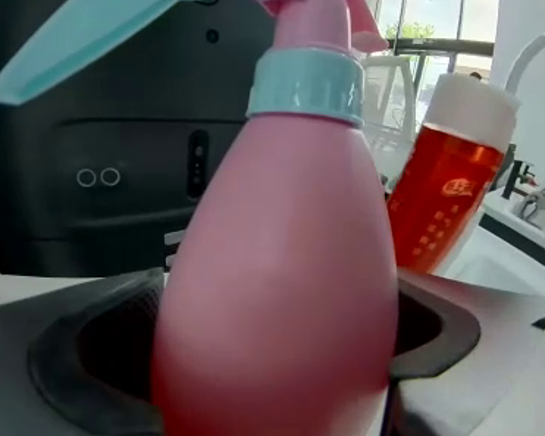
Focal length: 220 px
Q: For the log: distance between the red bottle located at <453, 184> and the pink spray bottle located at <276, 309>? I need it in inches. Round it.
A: around 5 inches
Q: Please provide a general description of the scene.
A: A pink bottle with a light teal collar stands close to the camera, in front of the gripper. Behind it are a large black object on the left and a container of red liquid with a white cap on the right. A bright window and part of a sink area are visible in the background.
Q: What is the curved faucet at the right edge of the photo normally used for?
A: It is normally used for dispensing water into a sink.
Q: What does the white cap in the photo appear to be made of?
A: It appears to be made of plastic.
